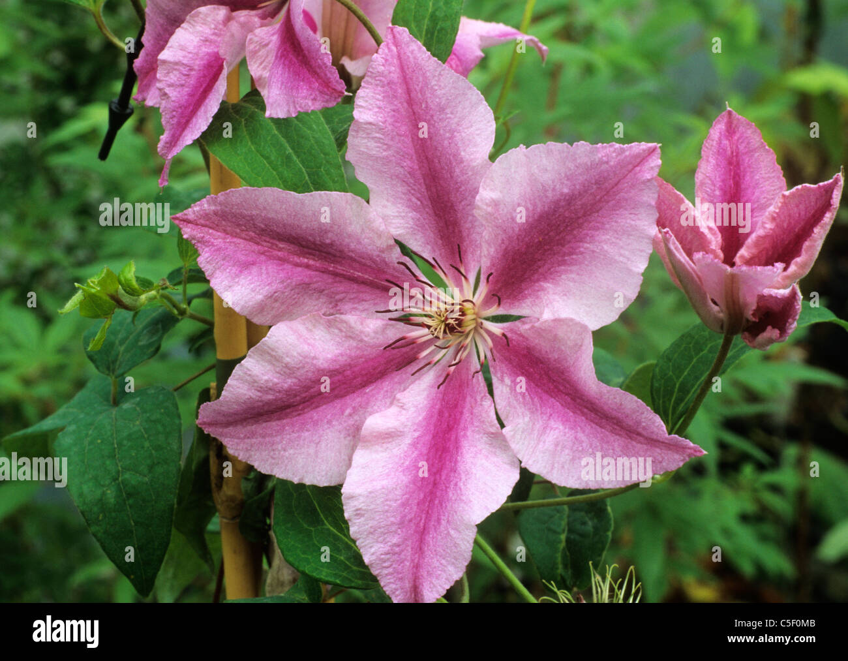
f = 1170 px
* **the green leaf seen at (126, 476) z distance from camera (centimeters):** 36
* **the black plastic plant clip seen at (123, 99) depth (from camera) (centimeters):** 38
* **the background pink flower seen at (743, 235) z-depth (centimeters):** 33
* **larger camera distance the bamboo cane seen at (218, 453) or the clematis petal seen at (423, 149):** bamboo cane
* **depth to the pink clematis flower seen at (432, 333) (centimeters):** 34
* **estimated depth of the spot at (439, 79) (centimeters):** 32
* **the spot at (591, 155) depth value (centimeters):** 31
